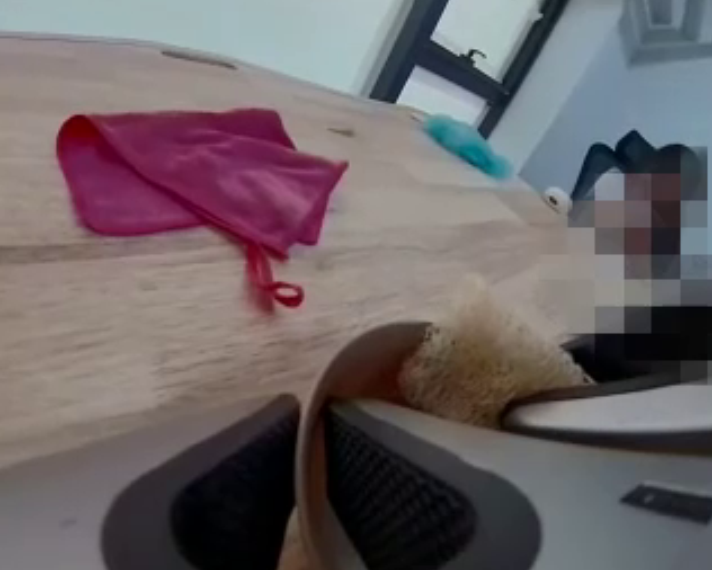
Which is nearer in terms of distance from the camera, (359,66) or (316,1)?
(316,1)

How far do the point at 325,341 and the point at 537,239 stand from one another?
0.398m

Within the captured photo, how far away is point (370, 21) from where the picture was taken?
2.823ft

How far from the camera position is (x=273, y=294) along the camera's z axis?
15.9cm

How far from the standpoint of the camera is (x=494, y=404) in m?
0.122

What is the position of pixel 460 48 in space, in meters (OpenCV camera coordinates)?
(0.455, -0.929, 1.153)

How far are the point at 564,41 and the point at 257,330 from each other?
1933 mm

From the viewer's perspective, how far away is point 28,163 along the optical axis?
132 millimetres

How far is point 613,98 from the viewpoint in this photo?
1841 mm

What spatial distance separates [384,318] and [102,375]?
0.141 m

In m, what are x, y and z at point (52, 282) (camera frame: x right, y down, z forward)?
(-0.123, 0.004, 0.108)

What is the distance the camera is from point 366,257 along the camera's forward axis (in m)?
0.229

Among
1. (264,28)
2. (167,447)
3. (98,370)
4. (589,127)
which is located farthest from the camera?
(589,127)

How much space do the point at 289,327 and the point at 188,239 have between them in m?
0.070

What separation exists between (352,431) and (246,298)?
0.087 meters

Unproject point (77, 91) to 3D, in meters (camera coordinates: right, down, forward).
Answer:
(-0.233, -0.156, 0.198)

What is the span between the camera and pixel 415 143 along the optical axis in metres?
0.526

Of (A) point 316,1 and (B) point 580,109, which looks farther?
(B) point 580,109

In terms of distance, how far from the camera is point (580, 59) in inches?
49.57

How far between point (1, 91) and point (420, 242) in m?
0.366

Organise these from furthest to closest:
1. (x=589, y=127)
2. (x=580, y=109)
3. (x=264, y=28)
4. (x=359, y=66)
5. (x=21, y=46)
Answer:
(x=589, y=127) → (x=580, y=109) → (x=359, y=66) → (x=264, y=28) → (x=21, y=46)

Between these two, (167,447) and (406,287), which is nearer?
(167,447)

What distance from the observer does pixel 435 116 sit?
24.90 inches
